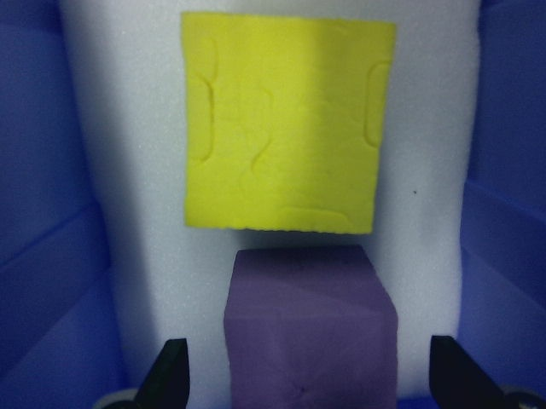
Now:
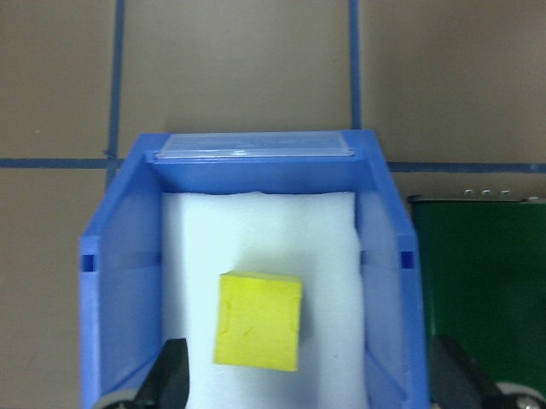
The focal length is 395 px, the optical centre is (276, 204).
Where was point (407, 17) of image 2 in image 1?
out of view
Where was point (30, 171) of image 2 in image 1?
out of view
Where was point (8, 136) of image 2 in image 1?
out of view
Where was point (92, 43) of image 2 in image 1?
out of view
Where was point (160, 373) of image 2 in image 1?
on the gripper
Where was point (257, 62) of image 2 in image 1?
out of view
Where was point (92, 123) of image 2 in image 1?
out of view
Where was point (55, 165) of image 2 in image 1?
out of view
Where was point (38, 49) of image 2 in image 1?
out of view
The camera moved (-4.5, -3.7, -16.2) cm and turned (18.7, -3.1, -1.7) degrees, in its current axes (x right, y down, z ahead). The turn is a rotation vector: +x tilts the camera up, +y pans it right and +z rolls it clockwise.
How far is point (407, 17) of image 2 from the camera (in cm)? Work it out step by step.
In image 1: out of view, so can't triangulate
Estimated depth ≈ 33.7 cm
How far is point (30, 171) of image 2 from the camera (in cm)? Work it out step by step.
In image 1: out of view, so can't triangulate
Estimated depth ≈ 35.5 cm
